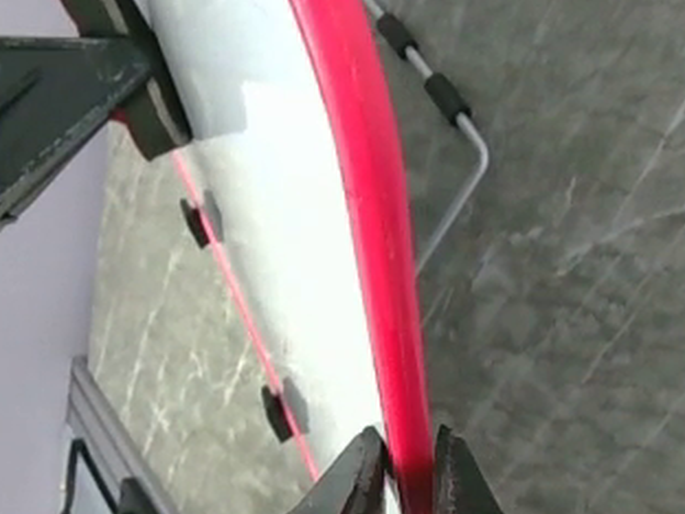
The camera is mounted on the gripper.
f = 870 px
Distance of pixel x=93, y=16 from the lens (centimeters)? About 30.6 centimeters.
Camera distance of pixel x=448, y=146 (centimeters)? Roughly 37.5 centimeters.
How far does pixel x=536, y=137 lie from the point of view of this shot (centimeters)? 33.0 centimeters.
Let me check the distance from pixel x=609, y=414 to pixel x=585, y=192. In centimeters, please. Roughly 8.0 centimeters.
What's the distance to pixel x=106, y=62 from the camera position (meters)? Close to 0.306 meters.
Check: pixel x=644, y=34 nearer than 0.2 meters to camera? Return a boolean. false
